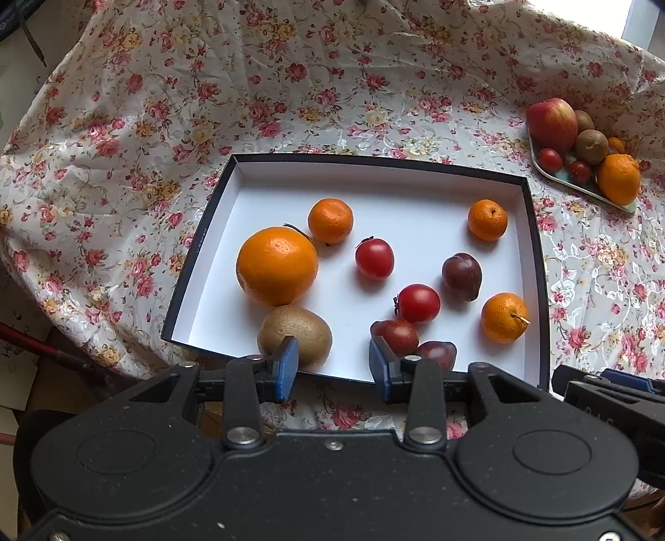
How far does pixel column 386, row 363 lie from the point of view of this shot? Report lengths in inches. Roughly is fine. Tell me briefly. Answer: The estimated depth of pixel column 386, row 363 from the camera is 4 in.
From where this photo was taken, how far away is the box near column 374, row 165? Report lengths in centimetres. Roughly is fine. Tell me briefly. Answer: Looking through the camera, the box near column 374, row 165 is about 30 cm away.
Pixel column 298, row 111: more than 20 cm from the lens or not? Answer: Yes.
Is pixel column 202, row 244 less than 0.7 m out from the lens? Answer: Yes.
